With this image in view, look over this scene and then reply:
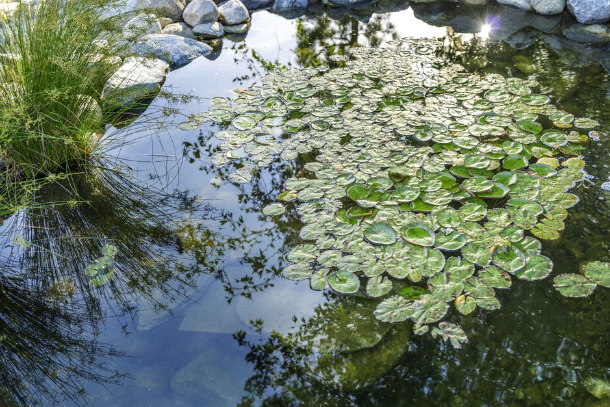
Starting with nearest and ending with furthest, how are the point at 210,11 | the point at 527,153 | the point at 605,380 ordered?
the point at 605,380 < the point at 527,153 < the point at 210,11

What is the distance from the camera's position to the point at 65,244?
282 cm

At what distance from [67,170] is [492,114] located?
3062 mm

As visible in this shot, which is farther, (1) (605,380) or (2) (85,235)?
(2) (85,235)

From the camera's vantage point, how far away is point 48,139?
311 cm

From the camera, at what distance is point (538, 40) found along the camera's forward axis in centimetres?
479

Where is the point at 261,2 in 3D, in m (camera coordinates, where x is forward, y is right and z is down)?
(5.94, -0.54, -2.48)

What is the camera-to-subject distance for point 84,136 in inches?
131

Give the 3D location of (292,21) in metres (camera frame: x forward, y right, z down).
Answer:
(5.60, -0.14, -2.12)

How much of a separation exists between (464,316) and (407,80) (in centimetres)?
237

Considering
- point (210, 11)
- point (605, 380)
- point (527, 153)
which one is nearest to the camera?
point (605, 380)

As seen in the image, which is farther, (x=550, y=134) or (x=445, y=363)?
(x=550, y=134)

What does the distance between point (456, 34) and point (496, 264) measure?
3282mm

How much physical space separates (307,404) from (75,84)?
242 centimetres

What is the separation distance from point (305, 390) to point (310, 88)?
2.68 m

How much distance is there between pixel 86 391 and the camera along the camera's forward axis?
2.13m

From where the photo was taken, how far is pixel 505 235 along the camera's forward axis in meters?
2.60

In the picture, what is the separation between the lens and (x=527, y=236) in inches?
103

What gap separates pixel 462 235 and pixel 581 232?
0.69 m

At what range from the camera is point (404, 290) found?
2.40 metres

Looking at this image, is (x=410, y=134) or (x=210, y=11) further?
(x=210, y=11)

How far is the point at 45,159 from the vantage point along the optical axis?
3.13 metres

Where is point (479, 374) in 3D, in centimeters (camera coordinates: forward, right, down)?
(208, 76, 74)
